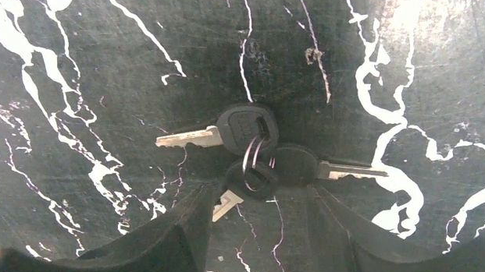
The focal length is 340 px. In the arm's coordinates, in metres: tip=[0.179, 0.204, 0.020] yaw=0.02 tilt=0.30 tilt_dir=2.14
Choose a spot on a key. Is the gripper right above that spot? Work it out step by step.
Key: at (259, 176)
Spot straight below the gripper: (260, 186)
Error right in the image ~ -0.001 m
Error up in the image ~ 0.006 m
Image right, in the arm's axes = (cos(yaw), sin(yaw)) = (cos(0.02), sin(0.02)) = (1.000, 0.020)
Image up, in the arm's axes = (-sin(yaw), cos(yaw)) = (-0.020, 1.000)
Move = error right * image right + error up * image up = -0.001 * (1.000, 0.020) + 0.006 * (-0.020, 1.000) = (-0.001, 0.006) m
Target = tip + move = (0.179, 0.204) + (-0.001, 0.006) = (0.178, 0.210) m
Distance to move = sqrt((-0.001)**2 + 0.006**2) = 0.006 m
Lined up (within 0.02 m)? 0.006 < 0.02, so yes
